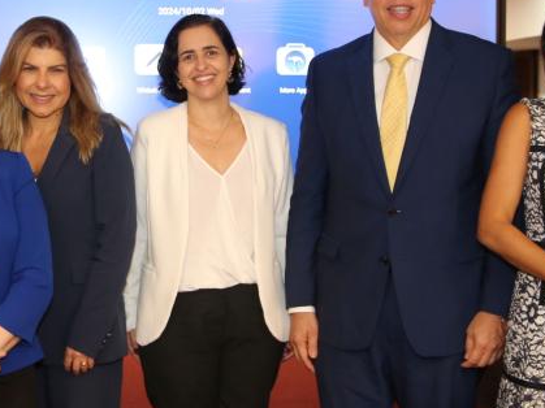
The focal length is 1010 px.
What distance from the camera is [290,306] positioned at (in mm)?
2598

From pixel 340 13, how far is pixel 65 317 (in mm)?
1818

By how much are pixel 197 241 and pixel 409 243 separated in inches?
20.3

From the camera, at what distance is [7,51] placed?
247 centimetres

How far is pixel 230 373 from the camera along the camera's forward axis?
2.57 metres

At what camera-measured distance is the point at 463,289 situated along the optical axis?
2.51 metres

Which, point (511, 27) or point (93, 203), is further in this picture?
point (511, 27)

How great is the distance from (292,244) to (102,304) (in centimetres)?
52

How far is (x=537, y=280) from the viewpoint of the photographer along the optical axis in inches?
93.6

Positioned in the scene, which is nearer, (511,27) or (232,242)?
(232,242)

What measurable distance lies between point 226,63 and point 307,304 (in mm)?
644

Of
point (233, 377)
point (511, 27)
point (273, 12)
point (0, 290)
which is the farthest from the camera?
point (511, 27)

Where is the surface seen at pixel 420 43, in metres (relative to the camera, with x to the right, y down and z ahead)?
(0.36, -0.40, 2.59)

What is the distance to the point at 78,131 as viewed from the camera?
2.46 m

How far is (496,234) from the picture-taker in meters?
2.36

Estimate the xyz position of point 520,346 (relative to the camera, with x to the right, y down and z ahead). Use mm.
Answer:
(568, 330, 2382)

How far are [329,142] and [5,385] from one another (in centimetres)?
102

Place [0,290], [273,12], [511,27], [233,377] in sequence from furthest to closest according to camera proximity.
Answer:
[511,27]
[273,12]
[233,377]
[0,290]

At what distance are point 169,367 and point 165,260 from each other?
10.8 inches

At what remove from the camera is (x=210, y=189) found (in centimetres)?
252

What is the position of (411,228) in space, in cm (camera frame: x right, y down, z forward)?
(33, 6, 248)

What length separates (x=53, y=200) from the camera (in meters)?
2.46
